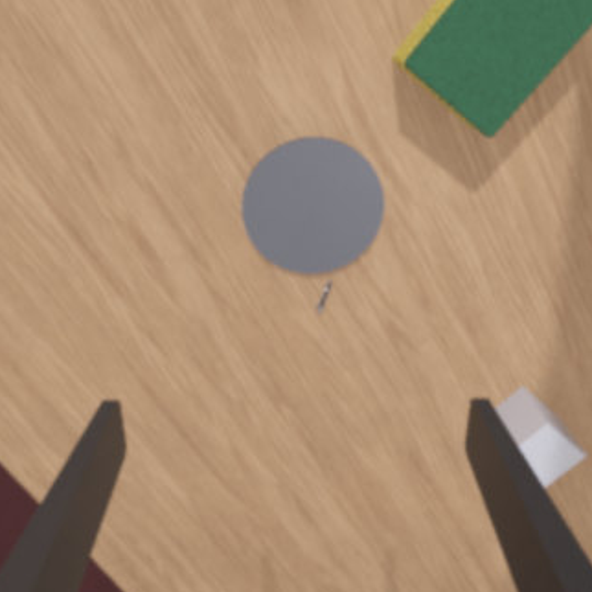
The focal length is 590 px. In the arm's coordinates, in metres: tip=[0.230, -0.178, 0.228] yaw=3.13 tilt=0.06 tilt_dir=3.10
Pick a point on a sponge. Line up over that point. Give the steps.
Sponge: pixel (512, 15)
Going straight down, the gripper lands at: (271, 168)
Error right in the picture ~ 0.118 m
Error up in the picture ~ 0.081 m
Picture right, in the arm's axes = (cos(yaw), sin(yaw)) = (cos(3.13), sin(3.13)) = (-1.000, 0.012)
Picture up, in the arm's axes = (-sin(yaw), cos(yaw)) = (-0.012, -1.000)
Move = error right * picture right + error up * picture up = 0.118 * (-1.000, 0.012) + 0.081 * (-0.012, -1.000) = (-0.119, -0.080) m
New position = tip + move = (0.230, -0.178) + (-0.119, -0.080) = (0.111, -0.258) m
Distance to move = sqrt((-0.119)**2 + (-0.080)**2) = 0.143 m
Lined up already (within 0.02 m)? 0.143 >= 0.02, so no
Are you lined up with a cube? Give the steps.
Cube: pixel (539, 436)
Going straight down, the gripper lands at: (271, 168)
Error right in the picture ~ 0.169 m
Error up in the picture ~ -0.173 m
Picture right, in the arm's axes = (cos(yaw), sin(yaw)) = (cos(3.13), sin(3.13)) = (-1.000, 0.012)
Picture up, in the arm's axes = (-sin(yaw), cos(yaw)) = (-0.012, -1.000)
Move = error right * picture right + error up * picture up = 0.169 * (-1.000, 0.012) + (-0.173) * (-0.012, -1.000) = (-0.167, 0.175) m
New position = tip + move = (0.230, -0.178) + (-0.167, 0.175) = (0.063, -0.003) m
Distance to move = sqrt((-0.167)**2 + 0.175**2) = 0.242 m
Lined up (within 0.02 m)? 0.242 >= 0.02, so no
